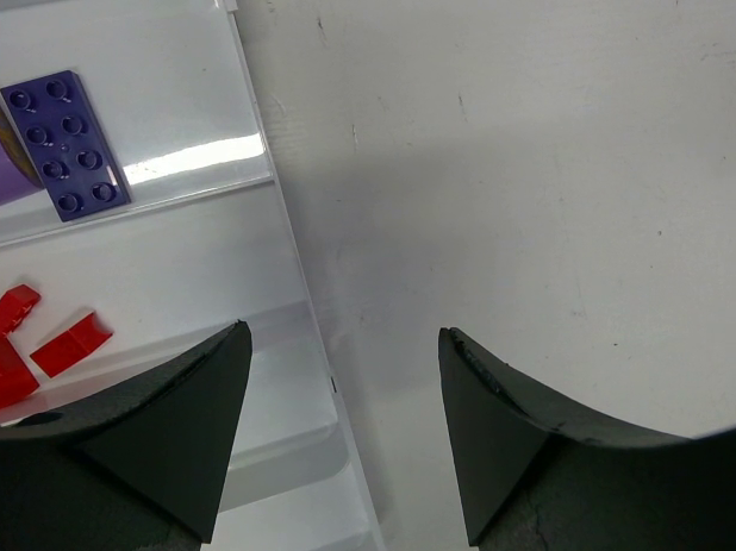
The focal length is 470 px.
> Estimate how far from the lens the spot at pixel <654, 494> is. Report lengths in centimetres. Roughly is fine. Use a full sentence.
Measured from the camera, the spot at pixel <654, 494> is 5 cm away.
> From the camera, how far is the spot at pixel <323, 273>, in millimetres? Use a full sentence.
Measured from the camera, the spot at pixel <323, 273> is 265 mm away.
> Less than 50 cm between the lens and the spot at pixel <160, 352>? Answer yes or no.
Yes
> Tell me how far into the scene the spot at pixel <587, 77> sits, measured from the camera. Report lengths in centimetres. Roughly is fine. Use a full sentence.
The camera sees the spot at pixel <587, 77> at a depth of 28 cm.
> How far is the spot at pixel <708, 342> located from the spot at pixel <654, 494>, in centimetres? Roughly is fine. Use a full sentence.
A string stretched from the spot at pixel <708, 342> to the spot at pixel <654, 494> would measure 36 cm.
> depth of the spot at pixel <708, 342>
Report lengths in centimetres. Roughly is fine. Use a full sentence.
From the viewpoint of this photo, the spot at pixel <708, 342> is 33 cm away.
